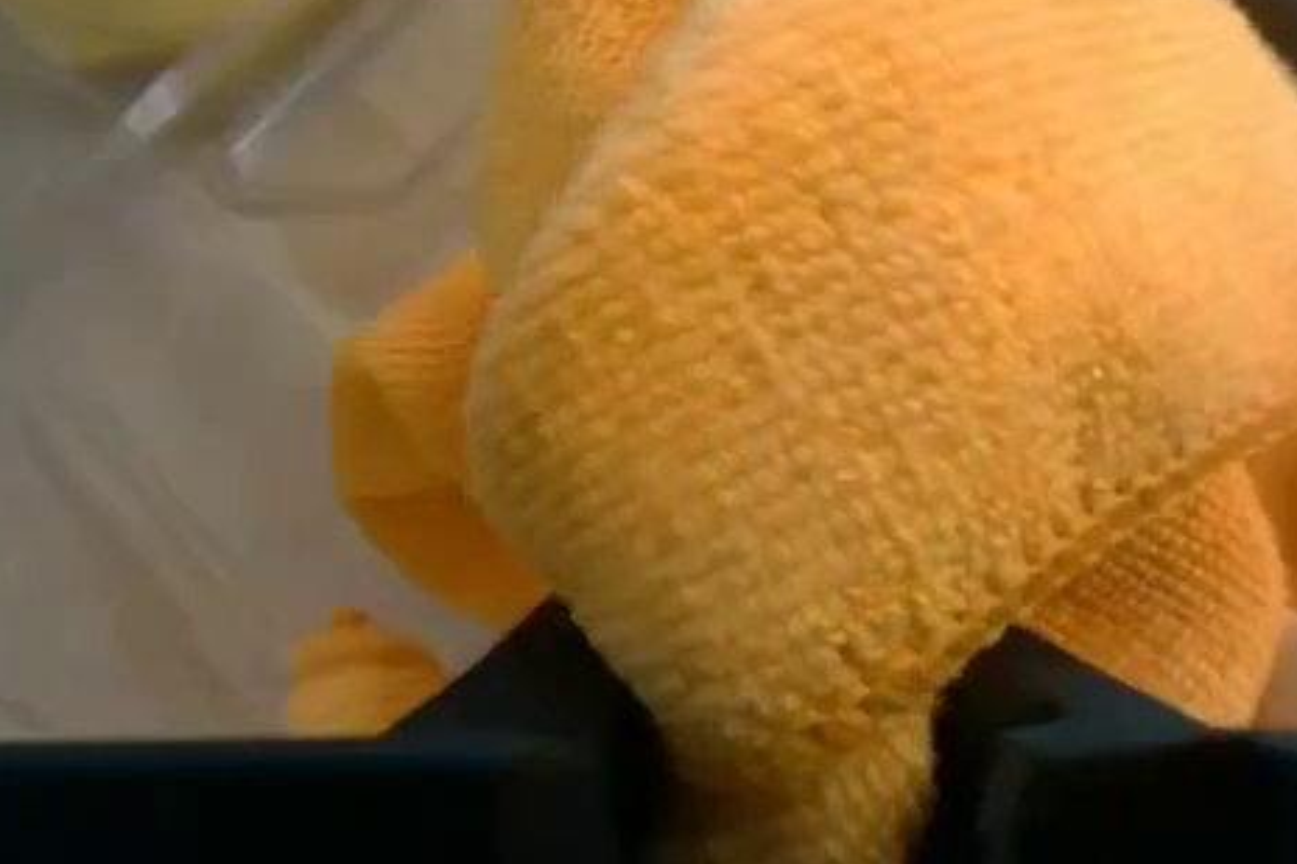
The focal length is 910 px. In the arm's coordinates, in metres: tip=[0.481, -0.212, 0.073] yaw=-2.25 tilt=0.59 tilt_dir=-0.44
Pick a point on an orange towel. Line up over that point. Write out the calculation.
Orange towel: at (926, 367)
Where the gripper would land: (749, 551)
Error right in the image ≈ 0.016 m
Error up in the image ≈ 0.012 m
Image right, in the arm's axes = (cos(yaw), sin(yaw)) = (cos(-2.25), sin(-2.25)) = (-0.628, -0.778)
Image up, in the arm's axes = (-sin(yaw), cos(yaw)) = (0.778, -0.628)
Move = error right × image right + error up × image up = 0.016 × (-0.628, -0.778) + 0.012 × (0.778, -0.628) = (-0.001, -0.020) m
New position = tip + move = (0.481, -0.212) + (-0.001, -0.020) = (0.480, -0.232) m
Length of the move = √((-0.001)² + (-0.020)²) = 0.02002 m
Lined up before the move (within 0.02 m)? 0.02002 ≥ 0.02, so no
